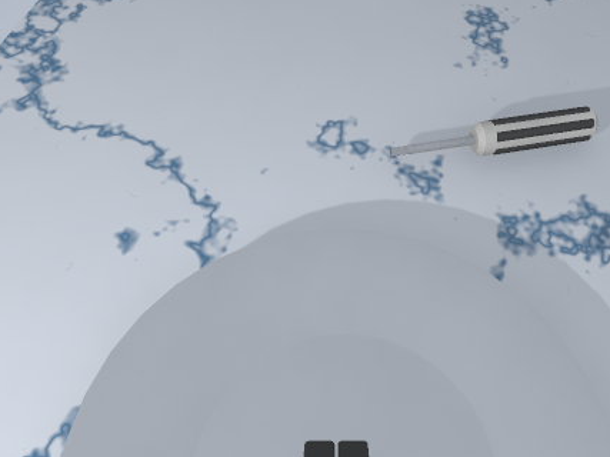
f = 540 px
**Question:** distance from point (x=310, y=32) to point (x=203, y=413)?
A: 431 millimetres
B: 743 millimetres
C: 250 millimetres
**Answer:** C

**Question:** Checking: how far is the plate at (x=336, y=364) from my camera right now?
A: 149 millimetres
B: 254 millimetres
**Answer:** B

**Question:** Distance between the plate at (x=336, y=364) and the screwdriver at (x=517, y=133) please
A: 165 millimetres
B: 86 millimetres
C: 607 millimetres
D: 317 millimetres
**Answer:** A

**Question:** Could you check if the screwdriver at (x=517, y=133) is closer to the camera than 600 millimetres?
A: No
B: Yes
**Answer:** B

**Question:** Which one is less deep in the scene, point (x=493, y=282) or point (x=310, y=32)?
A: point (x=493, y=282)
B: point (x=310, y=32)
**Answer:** A

